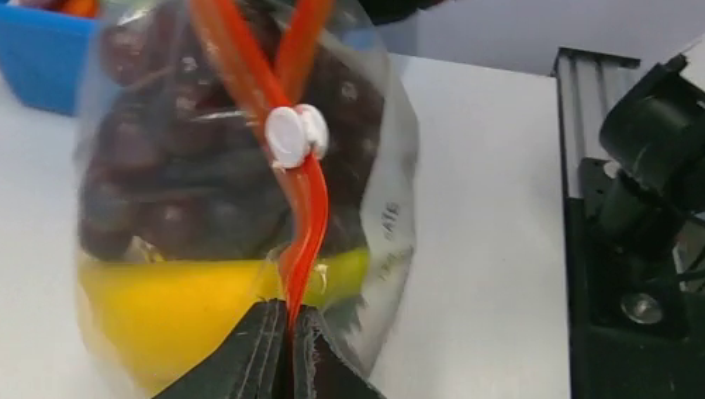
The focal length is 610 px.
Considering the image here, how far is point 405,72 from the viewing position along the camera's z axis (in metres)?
0.71

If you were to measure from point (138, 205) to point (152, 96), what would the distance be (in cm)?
3.2

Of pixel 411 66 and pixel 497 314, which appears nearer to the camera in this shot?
pixel 497 314

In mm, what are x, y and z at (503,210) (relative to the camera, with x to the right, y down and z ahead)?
(133, 10, 556)

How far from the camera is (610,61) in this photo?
754 mm

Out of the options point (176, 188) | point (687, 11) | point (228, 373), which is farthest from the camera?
point (687, 11)

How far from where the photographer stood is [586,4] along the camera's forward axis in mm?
727

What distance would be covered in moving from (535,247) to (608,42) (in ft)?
1.14

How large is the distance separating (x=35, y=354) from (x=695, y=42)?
510 millimetres

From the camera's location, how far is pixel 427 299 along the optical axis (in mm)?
475

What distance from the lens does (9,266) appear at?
463 millimetres

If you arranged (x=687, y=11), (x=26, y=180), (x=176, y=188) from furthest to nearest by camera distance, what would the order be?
(x=687, y=11) → (x=26, y=180) → (x=176, y=188)

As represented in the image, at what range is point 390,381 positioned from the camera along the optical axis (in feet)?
1.38

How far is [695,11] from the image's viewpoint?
28.11 inches

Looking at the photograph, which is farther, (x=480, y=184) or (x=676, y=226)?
(x=480, y=184)

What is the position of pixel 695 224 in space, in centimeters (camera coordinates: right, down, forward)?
(29.8, 2.2, 55.0)

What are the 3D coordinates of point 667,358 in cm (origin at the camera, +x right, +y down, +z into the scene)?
(22.7, 11.6, 44.8)

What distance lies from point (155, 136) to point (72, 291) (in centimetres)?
33.2

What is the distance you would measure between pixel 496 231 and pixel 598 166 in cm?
13.2

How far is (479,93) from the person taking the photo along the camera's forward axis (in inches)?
27.22

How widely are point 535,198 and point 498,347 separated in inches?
6.91

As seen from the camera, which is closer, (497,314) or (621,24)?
(497,314)

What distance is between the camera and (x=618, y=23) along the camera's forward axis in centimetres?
73.4
